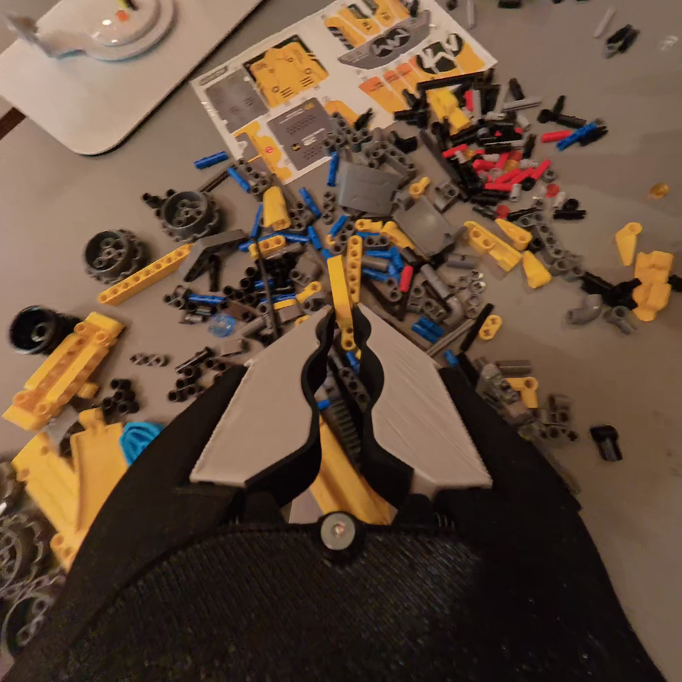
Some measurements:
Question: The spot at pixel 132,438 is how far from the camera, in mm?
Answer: Maybe 170 mm.

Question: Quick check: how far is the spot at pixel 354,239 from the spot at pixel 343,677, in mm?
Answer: I get 181 mm.

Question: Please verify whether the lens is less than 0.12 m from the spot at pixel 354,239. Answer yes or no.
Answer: no

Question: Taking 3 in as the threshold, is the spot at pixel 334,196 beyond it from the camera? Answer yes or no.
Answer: yes

